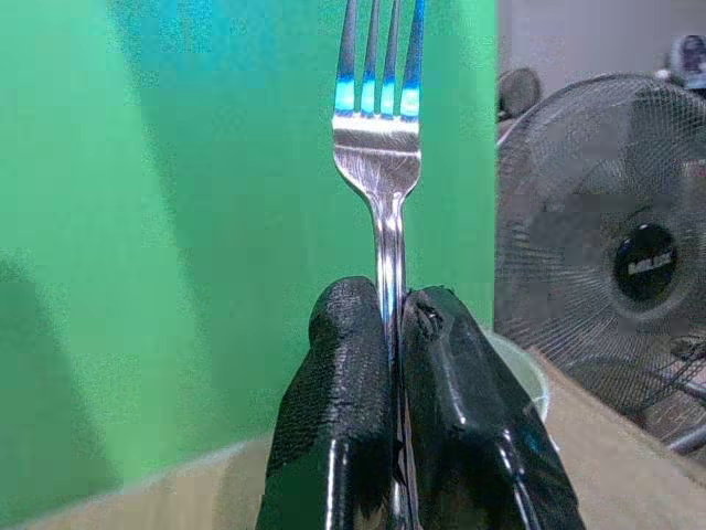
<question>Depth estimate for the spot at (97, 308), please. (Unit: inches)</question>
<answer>approx. 11.2 inches</answer>
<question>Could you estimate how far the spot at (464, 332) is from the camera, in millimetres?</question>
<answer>approx. 72 millimetres</answer>
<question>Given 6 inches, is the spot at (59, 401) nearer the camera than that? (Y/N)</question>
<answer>N</answer>
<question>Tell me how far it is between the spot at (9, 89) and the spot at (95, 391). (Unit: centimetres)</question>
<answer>approx. 18.9 centimetres</answer>
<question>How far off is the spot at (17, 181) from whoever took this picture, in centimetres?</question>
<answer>approx. 24.9 centimetres</answer>
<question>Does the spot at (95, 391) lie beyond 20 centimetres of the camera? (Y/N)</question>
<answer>Y</answer>
